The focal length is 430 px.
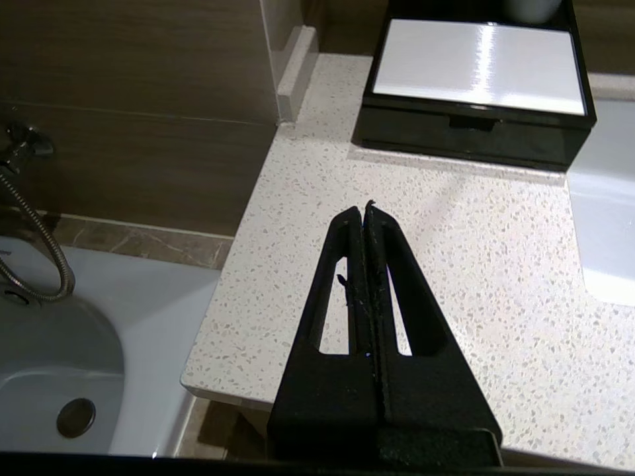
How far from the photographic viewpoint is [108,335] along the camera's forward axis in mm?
632

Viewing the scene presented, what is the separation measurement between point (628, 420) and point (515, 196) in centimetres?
21.4

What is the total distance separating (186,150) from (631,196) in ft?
1.906

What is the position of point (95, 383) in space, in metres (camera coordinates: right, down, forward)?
(-0.491, 0.323, 0.951)

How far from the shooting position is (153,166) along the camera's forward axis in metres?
0.623

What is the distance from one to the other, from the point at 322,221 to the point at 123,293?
391 millimetres

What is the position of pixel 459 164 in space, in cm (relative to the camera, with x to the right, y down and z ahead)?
(15.0, -7.9, 45.2)

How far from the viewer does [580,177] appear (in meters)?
0.546

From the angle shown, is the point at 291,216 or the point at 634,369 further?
the point at 291,216

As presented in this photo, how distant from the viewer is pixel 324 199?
0.436 m

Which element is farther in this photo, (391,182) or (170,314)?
(170,314)

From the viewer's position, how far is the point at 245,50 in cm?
44.0

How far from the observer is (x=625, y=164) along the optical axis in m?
0.532

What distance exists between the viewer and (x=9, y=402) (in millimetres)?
933

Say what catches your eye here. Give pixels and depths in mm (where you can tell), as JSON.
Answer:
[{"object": "counter", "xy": [432, 265]}, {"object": "bathtub", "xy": [2, 369], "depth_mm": 946}]

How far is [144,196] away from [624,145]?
0.681 meters

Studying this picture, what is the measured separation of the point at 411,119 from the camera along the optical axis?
0.425m

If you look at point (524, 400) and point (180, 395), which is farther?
point (180, 395)
